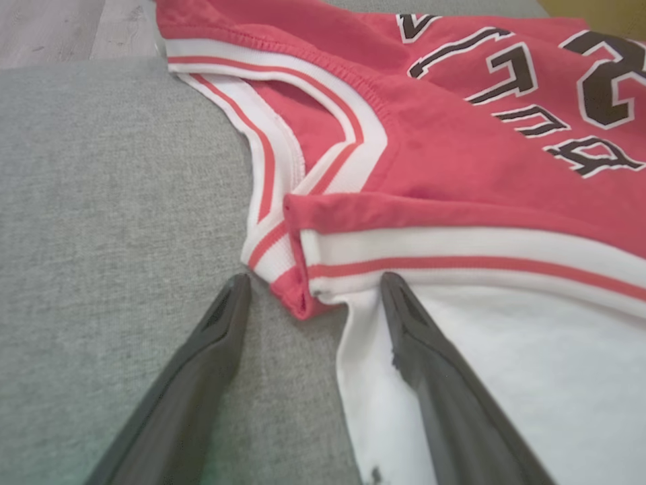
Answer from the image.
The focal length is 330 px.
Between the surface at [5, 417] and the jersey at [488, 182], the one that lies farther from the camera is the jersey at [488, 182].
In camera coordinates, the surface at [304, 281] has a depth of 10 centimetres.
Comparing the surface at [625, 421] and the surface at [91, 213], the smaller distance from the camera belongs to the surface at [625, 421].
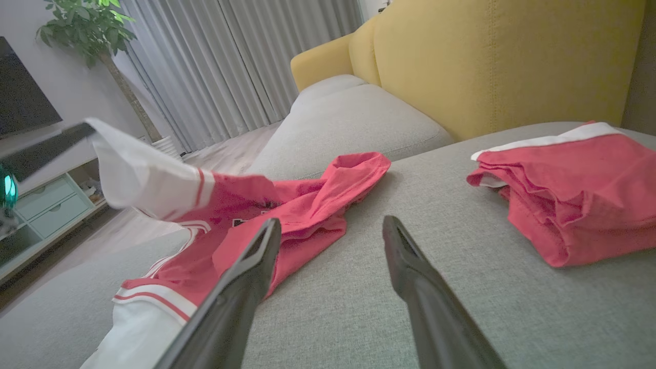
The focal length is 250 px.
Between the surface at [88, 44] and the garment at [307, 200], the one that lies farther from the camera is the surface at [88, 44].
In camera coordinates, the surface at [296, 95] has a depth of 339 centimetres.
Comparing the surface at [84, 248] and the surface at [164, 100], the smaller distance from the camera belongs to the surface at [84, 248].
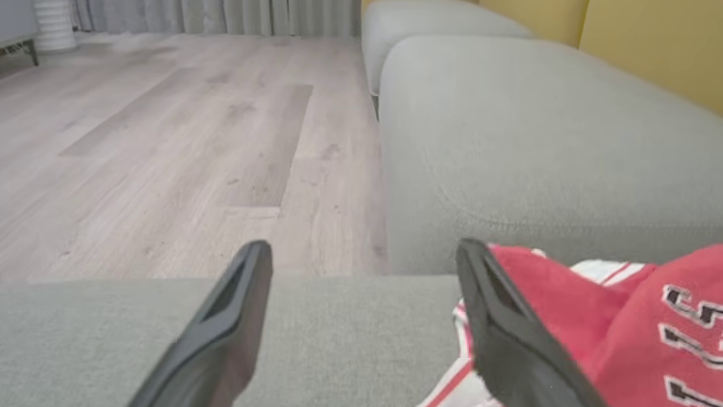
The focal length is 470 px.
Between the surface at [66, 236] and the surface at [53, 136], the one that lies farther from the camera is the surface at [53, 136].
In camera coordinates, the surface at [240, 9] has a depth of 328 centimetres.
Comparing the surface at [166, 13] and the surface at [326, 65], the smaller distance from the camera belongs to the surface at [326, 65].
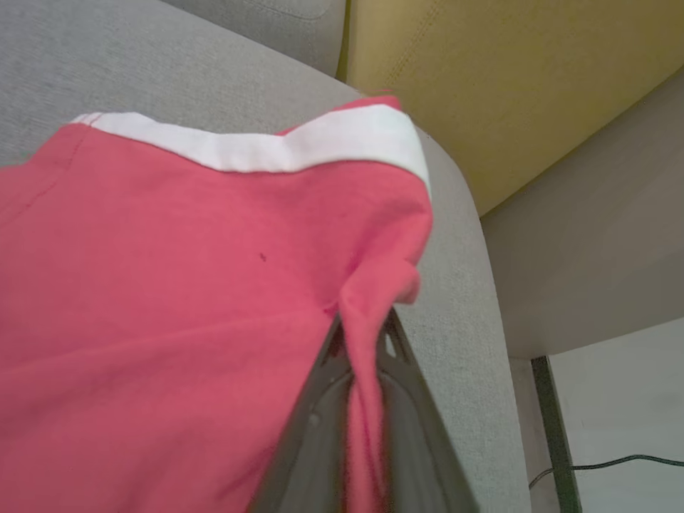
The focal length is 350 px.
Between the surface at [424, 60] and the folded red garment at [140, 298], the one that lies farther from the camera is the surface at [424, 60].
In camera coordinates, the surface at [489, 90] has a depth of 40 centimetres.
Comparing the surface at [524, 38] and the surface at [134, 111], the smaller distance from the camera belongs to the surface at [134, 111].
